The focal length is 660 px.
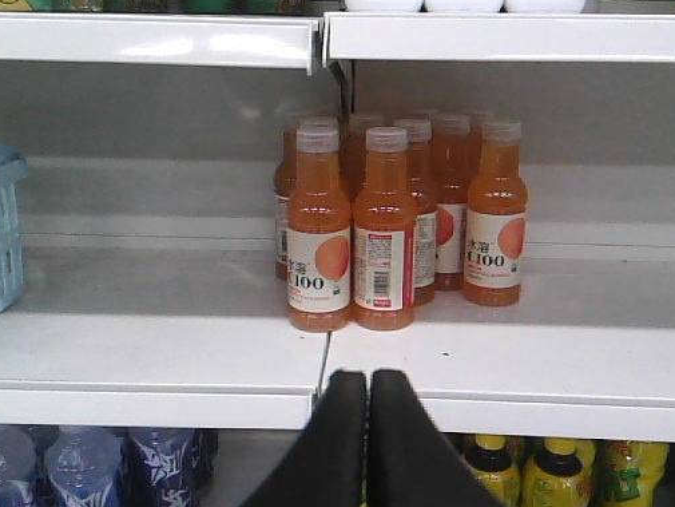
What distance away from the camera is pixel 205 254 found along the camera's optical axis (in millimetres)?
861

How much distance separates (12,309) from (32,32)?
349 millimetres

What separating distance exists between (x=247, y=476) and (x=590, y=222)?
1.856 feet

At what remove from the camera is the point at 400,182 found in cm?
62.3

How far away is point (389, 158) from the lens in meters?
0.615

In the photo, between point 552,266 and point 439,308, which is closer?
point 439,308

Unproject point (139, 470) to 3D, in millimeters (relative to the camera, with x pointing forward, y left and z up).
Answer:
(758, 222, -244)

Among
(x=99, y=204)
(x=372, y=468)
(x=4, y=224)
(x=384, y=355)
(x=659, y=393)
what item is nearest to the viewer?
(x=372, y=468)

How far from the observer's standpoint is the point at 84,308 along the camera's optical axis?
0.714m

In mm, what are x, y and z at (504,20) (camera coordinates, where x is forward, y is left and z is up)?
(436, -111, 155)

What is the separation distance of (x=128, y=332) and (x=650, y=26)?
0.522 m

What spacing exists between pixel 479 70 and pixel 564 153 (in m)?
0.150

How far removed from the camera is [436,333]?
654mm

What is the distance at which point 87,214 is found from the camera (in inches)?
34.78

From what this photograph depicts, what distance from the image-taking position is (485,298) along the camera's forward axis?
2.330 ft

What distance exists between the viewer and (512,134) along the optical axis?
2.173ft

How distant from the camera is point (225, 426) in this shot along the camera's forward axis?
1.849ft

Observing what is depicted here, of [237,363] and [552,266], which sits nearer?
[237,363]

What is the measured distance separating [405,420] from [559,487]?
2.038 feet

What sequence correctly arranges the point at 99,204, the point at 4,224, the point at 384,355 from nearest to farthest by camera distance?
the point at 384,355 < the point at 4,224 < the point at 99,204

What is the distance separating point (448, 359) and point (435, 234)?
0.514 feet

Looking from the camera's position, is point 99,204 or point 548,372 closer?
point 548,372

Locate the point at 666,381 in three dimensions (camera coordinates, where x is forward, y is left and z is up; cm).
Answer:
(56.3, -28.4, -11.1)
